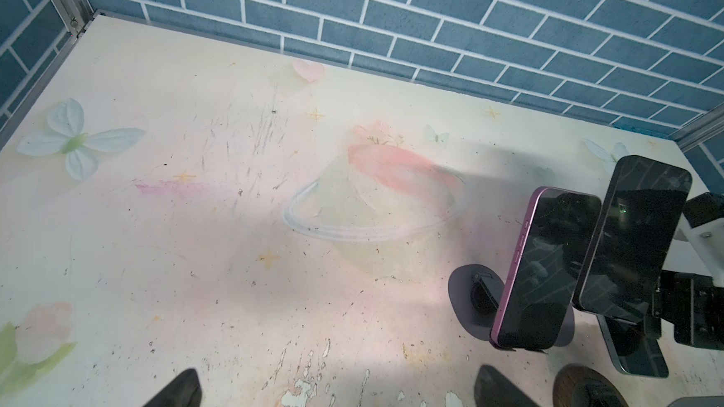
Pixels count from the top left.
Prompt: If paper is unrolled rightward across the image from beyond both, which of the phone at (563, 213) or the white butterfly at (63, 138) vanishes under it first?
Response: the white butterfly

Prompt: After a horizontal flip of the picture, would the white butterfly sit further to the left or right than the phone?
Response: right

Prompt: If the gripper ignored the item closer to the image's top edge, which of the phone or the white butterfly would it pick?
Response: the phone

